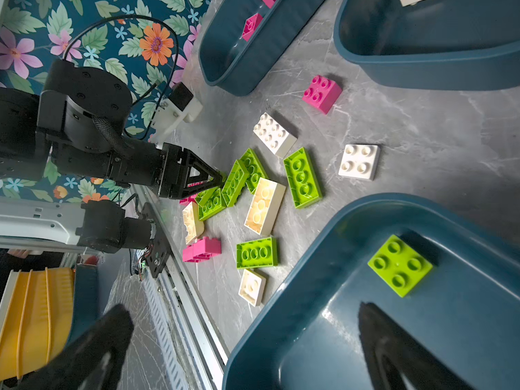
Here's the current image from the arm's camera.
The pink brick located at x=321, y=94 less wide than 6cm? Answer yes or no.
Answer:
yes
Distance of the square green brick located at x=399, y=265 from the lens? I need it in cm.
Answer:
The camera sees the square green brick located at x=399, y=265 at a depth of 17.3cm.
